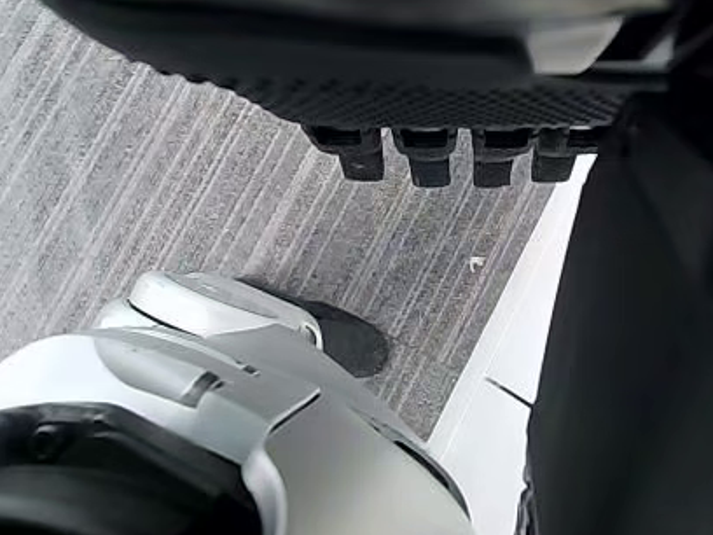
Estimate how far point <163, 4> lies from point <243, 263> in the physical scene.
=> About 58.0 cm.
camera to point <79, 357> longer than camera to point <551, 375>?
=> Yes.
Which has the lower depth value, point <200, 422> or point <525, 118>?
=> Point <525, 118>.
